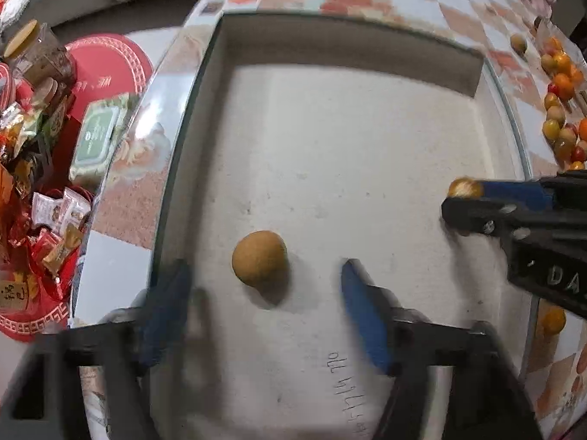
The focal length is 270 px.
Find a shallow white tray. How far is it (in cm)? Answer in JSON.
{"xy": [349, 45], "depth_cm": 16.9}
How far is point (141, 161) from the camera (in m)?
0.16
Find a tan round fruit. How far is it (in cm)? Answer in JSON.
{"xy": [259, 257], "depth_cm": 11.3}
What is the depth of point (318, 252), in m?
0.13
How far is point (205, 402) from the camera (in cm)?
11.0
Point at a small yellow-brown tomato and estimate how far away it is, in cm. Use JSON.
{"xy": [464, 188], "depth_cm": 12.2}
